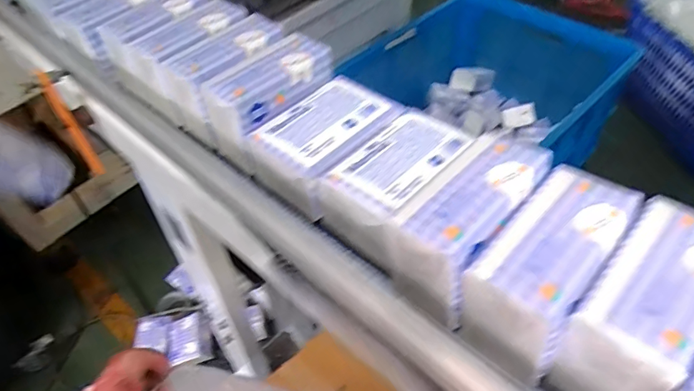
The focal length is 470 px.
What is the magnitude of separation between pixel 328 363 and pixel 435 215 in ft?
1.47

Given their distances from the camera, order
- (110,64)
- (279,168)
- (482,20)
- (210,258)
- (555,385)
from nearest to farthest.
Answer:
(555,385) → (279,168) → (110,64) → (210,258) → (482,20)

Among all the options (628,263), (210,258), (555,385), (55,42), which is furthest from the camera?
(210,258)

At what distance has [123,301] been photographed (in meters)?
1.42

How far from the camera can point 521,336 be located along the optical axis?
285 millimetres

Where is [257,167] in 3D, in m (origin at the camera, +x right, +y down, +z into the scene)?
(-0.083, -0.026, 0.434)

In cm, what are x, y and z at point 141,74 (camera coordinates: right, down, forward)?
(-22.9, -13.4, 52.1)

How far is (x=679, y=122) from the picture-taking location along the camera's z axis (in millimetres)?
1531

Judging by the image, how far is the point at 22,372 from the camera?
1225mm

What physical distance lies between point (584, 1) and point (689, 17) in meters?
0.87

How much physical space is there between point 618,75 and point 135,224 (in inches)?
57.65

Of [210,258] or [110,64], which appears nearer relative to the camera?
[110,64]

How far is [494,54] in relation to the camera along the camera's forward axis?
1514mm

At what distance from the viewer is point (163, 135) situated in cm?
57.1

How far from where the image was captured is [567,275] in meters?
0.27

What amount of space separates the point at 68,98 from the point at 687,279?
67.8 cm

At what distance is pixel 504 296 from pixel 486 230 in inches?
1.85

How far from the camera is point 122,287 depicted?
4.875ft

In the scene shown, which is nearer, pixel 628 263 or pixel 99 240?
pixel 628 263

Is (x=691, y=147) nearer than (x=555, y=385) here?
No

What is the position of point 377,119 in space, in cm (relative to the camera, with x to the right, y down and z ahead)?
(2.8, -6.8, 42.3)

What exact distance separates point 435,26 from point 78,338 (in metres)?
1.36

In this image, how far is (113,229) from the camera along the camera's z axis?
58.72 inches
